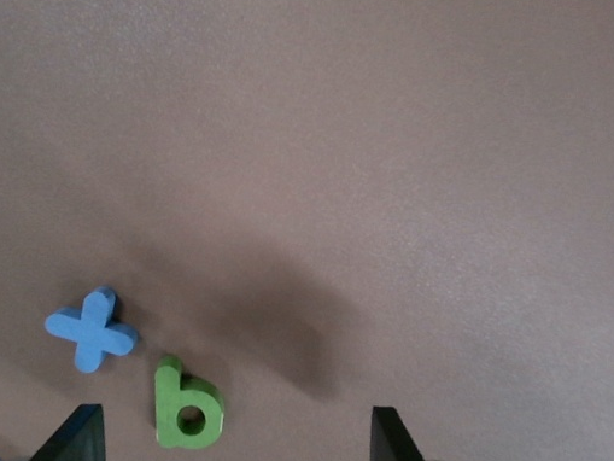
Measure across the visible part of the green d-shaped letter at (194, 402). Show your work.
Real span: about 2.3 cm
Endpoints: (156, 402), (222, 402)
Span in pixels = 222 - 156 = 66 px
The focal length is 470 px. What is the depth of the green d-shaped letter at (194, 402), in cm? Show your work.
Depth = focal length * real span / span in pixels = 470 * 2.3 / 66 = 16.4 cm
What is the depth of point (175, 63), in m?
0.145
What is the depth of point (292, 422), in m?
0.173
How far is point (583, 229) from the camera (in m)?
0.159
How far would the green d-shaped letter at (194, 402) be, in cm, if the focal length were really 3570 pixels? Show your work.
Depth = focal length * real span / span in pixels = 3570 * 2.3 / 66 = 124.4 cm
